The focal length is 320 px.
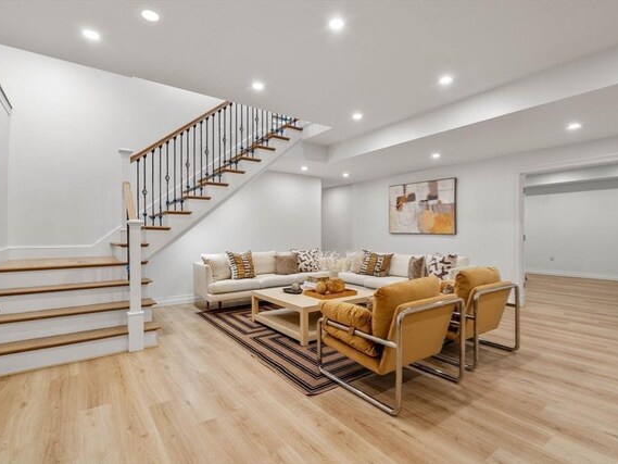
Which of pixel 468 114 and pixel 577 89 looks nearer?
pixel 577 89

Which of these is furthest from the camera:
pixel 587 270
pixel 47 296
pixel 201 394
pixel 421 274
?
pixel 587 270

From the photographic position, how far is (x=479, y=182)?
580 cm

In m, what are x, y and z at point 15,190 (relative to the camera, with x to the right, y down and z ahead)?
(-3.96, -0.56, 4.51)

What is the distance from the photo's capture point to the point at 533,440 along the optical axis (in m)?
1.91

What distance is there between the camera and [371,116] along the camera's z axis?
452 centimetres

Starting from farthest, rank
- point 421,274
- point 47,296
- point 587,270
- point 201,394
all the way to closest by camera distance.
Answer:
point 587,270 → point 421,274 → point 47,296 → point 201,394

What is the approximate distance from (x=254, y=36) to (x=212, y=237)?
4.08 m

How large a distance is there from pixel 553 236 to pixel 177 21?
10.3 metres

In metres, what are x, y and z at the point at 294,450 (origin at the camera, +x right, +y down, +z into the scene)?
(-0.08, 1.27, 1.87)

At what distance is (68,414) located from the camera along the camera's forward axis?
2300 mm

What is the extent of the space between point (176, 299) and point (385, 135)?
4.43 meters

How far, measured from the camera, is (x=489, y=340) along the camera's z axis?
11.8 feet

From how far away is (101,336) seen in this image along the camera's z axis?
330 centimetres

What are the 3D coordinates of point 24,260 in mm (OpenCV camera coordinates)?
(-3708, 370, 4341)

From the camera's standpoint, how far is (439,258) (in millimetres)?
5074

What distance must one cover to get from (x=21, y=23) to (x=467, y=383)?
179 inches

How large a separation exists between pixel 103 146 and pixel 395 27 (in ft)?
15.3

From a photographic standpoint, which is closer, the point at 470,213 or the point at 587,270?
the point at 470,213

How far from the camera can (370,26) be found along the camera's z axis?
2525 mm

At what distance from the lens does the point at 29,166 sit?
181 inches

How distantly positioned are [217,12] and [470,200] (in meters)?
5.20

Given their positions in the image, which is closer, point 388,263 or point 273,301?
point 273,301
